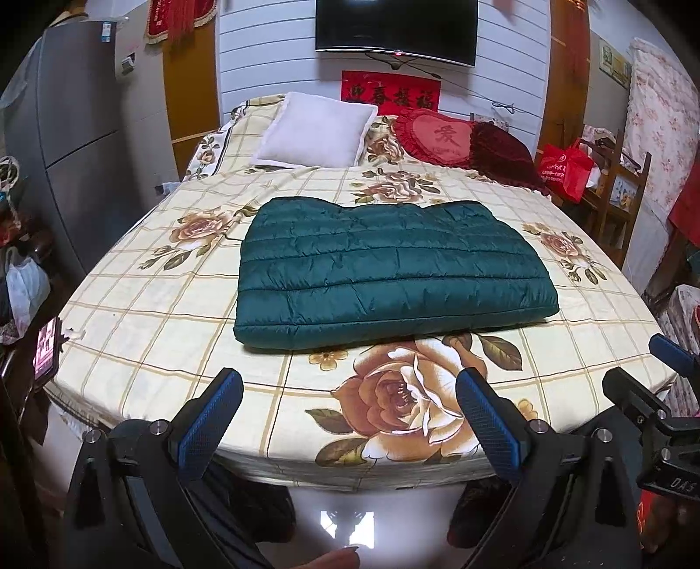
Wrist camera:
Depth estimate for the neat rectangle mid-bed at 145,307, please. Answer in a sentence.
Answer: The image puts the neat rectangle mid-bed at 145,307 at a depth of 352 millimetres.
Depth estimate for the spot at 466,407, please. Answer in a sentence.
Answer: The image puts the spot at 466,407 at a depth of 97 millimetres.
Depth estimate for the pillows at 315,131, please. Answer in a sentence.
Answer: The image puts the pillows at 315,131 at a depth of 840 millimetres.
Depth estimate for the spot at 369,363, please. Answer in a sentence.
Answer: The image puts the spot at 369,363 at a depth of 299 millimetres.
Depth estimate for the spot at 218,166, please. Answer in a sentence.
Answer: The image puts the spot at 218,166 at a depth of 905 millimetres.
